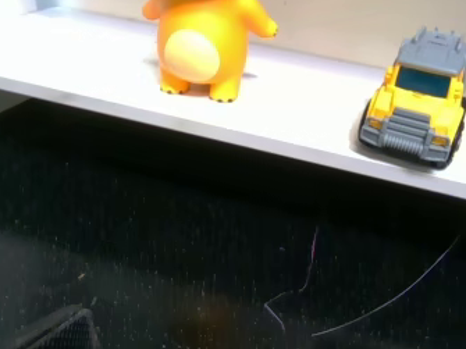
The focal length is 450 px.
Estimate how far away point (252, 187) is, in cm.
41.4
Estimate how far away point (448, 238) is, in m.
0.380
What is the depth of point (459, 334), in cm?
29.8
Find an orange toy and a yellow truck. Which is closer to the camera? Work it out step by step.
Orange toy: at (207, 11), depth ≈ 30.4 cm
Yellow truck: at (415, 111), depth ≈ 27.2 cm
Compare the depths: 27.2 < 30.4
Closer to the camera: yellow truck
